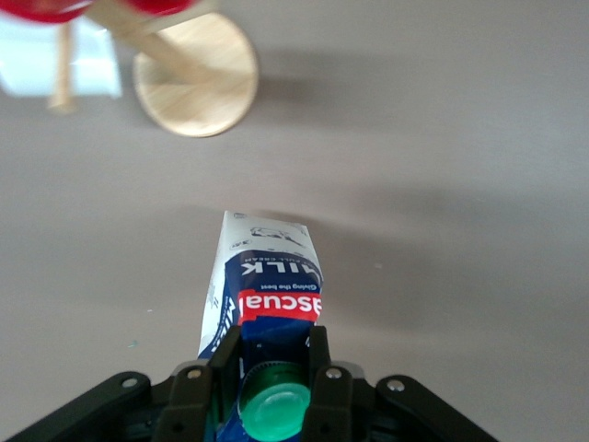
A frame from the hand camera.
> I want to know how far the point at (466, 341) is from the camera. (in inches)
16.3
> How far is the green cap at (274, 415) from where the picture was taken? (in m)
0.138
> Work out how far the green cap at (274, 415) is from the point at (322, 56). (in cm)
33.7
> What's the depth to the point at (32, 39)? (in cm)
21.3
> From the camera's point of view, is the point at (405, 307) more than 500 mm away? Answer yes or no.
No.
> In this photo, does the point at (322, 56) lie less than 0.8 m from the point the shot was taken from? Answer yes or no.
Yes.
